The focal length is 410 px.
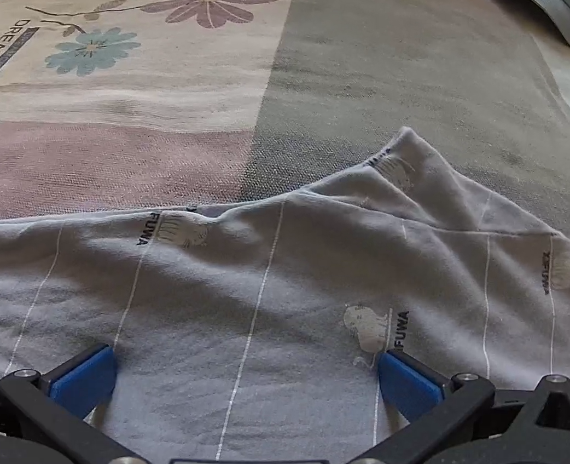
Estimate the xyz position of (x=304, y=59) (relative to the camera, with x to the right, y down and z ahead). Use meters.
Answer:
(0.014, -0.112, 0.249)

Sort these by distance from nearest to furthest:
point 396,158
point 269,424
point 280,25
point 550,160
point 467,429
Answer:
point 467,429 < point 269,424 < point 396,158 < point 550,160 < point 280,25

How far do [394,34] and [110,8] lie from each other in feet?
0.776

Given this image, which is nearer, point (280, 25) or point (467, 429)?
point (467, 429)

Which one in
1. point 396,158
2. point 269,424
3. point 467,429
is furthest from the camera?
point 396,158

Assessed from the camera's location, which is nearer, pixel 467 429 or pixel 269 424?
pixel 467 429

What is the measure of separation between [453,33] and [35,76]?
0.330 metres

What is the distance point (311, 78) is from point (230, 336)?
16.7 cm

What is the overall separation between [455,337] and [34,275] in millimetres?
176

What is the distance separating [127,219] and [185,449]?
3.69 inches

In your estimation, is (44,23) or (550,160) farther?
(44,23)

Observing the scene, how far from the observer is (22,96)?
221 millimetres

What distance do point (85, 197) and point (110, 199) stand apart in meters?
0.013

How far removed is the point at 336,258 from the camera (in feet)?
0.532

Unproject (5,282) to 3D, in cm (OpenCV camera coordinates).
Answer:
(-12.0, 2.0, 14.5)

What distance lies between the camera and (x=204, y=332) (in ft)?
0.472

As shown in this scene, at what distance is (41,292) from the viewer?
14.4 cm

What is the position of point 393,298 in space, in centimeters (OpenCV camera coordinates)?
(4.3, 2.6, 15.6)

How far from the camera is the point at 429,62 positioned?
263 millimetres

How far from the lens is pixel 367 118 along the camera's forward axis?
0.220m

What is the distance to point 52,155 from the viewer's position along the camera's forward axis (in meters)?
0.192

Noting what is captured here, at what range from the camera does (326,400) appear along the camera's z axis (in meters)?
0.135

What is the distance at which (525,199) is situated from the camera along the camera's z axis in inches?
7.78
